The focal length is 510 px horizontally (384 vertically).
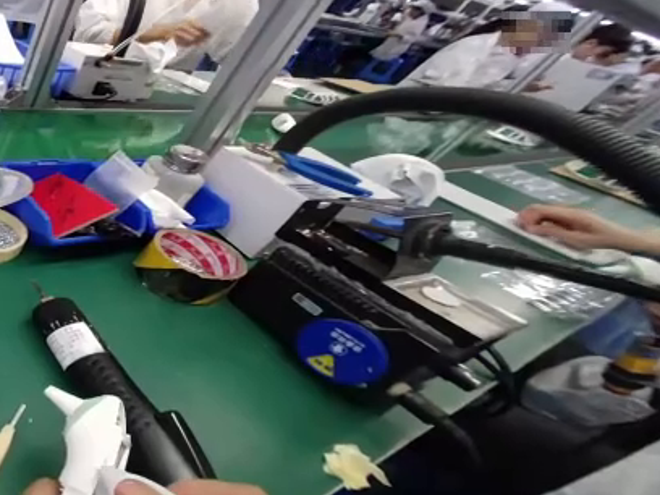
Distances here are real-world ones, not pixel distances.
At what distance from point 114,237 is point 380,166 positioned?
391 millimetres

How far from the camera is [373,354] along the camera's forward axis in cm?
44.4

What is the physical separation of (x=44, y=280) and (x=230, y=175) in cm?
27.1

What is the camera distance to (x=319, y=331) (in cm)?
45.8

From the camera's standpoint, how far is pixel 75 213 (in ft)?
1.340

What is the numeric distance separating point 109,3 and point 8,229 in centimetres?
112.0

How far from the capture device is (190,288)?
1.468 feet

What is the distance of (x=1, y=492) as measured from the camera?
0.232 metres

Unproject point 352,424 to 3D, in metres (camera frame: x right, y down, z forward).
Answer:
(0.014, 0.168, 0.454)

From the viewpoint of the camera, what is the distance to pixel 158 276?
44.5cm

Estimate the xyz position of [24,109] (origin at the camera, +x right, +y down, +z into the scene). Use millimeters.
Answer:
(-420, -302, 728)

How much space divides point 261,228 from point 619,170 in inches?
9.42

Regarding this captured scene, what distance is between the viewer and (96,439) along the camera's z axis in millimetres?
233

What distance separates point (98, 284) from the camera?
1.376ft

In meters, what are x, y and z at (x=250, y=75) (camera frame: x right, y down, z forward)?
(-0.059, -0.228, 0.554)

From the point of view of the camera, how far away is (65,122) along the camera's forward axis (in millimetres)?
874
